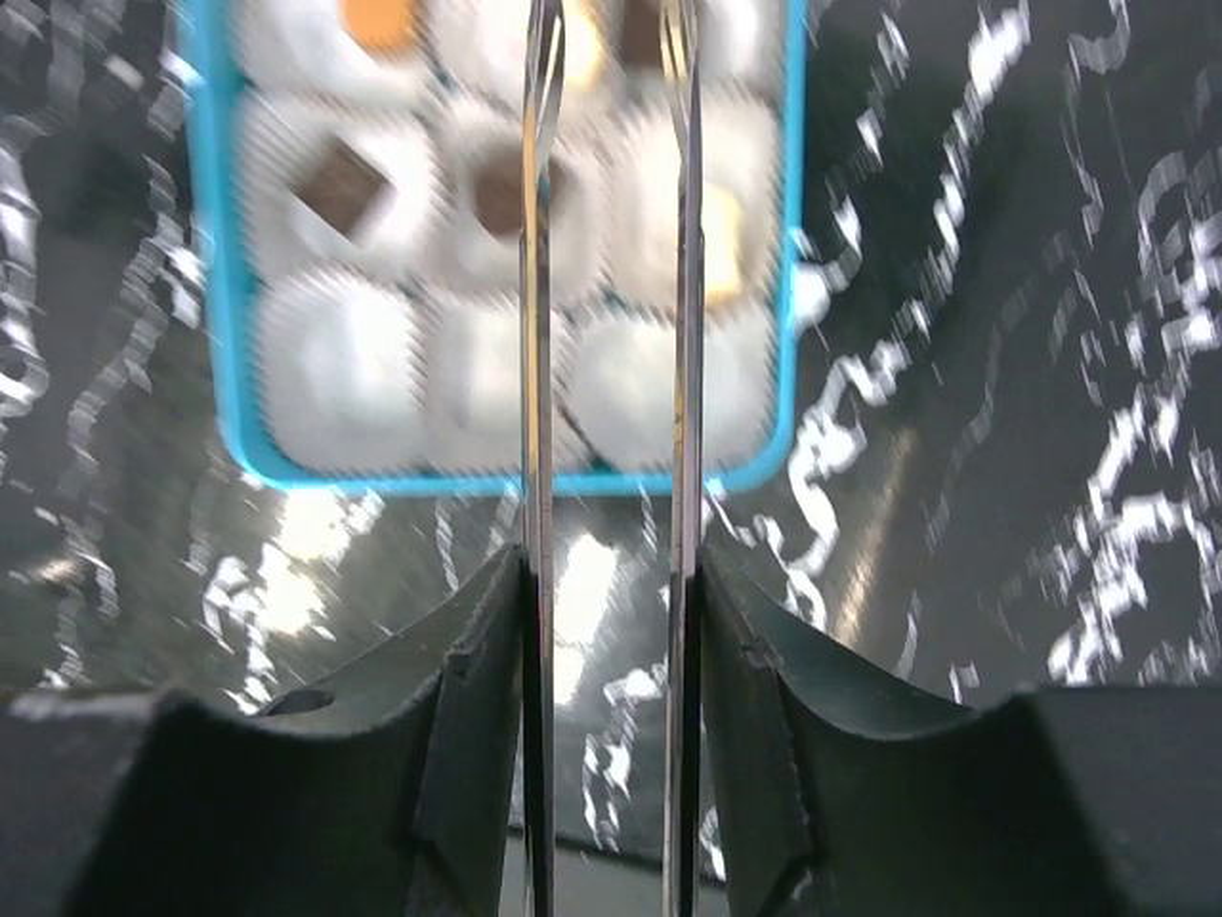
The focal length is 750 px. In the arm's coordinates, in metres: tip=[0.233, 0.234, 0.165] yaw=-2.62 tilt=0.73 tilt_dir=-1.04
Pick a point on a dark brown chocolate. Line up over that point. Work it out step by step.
Dark brown chocolate: at (346, 186)
Spot straight below the gripper: (616, 477)
Error right in the image ~ -0.097 m
Error up in the image ~ 0.103 m
Image right, in the arm's axes = (cos(yaw), sin(yaw)) = (cos(-2.62), sin(-2.62)) = (-0.867, -0.498)
Image up, in the arm's axes = (-sin(yaw), cos(yaw)) = (0.498, -0.867)
Move = error right * image right + error up * image up = -0.097 * (-0.867, -0.498) + 0.103 * (0.498, -0.867) = (0.135, -0.041) m
Target = tip + move = (0.233, 0.234) + (0.135, -0.041) = (0.368, 0.193) m
Length of the move = sqrt(0.135**2 + (-0.041)**2) = 0.141 m
Already lined up (within 0.02 m)? 0.141 >= 0.02, so no
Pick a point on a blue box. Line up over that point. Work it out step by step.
Blue box: at (218, 86)
Spot straight below the gripper: (616, 477)
Error right in the image ~ -0.123 m
Error up in the image ~ 0.126 m
Image right, in the arm's axes = (cos(yaw), sin(yaw)) = (cos(-2.62), sin(-2.62)) = (-0.867, -0.498)
Image up, in the arm's axes = (-sin(yaw), cos(yaw)) = (0.498, -0.867)
Move = error right * image right + error up * image up = -0.123 * (-0.867, -0.498) + 0.126 * (0.498, -0.867) = (0.169, -0.048) m
Target = tip + move = (0.233, 0.234) + (0.169, -0.048) = (0.402, 0.186) m
Length of the move = sqrt(0.169**2 + (-0.048)**2) = 0.176 m
Already lined up (within 0.02 m)? 0.176 >= 0.02, so no
